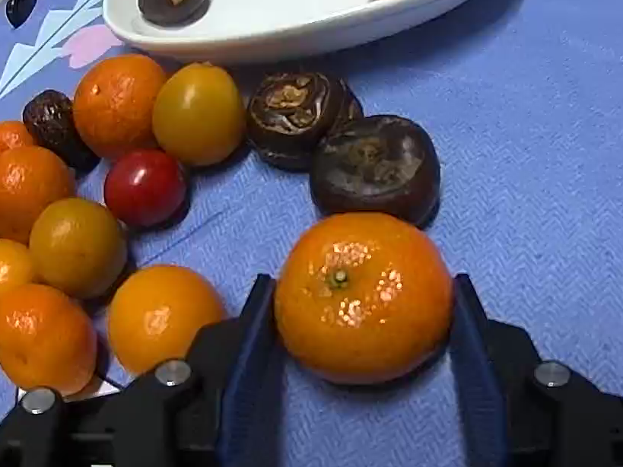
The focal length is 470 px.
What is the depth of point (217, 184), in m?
0.173
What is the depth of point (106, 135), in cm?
16.7
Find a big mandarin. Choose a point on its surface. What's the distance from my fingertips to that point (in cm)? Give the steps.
Where the fingertips would meet: pixel (364, 294), depth ≈ 12.9 cm
Big mandarin: pixel (363, 296), depth ≈ 10.1 cm
Ahead = object depth − fingertip depth = 10.1 − 12.9 = -2.8 cm
Right of the fingertips ≈ -0.1 cm
Down from the fingertips ≈ -0.7 cm
Distance = √(ahead² + right² + down²) = √((-2.8)² + (-0.1)² + (-0.7)²) = 2.9 cm
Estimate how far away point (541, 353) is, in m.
0.112
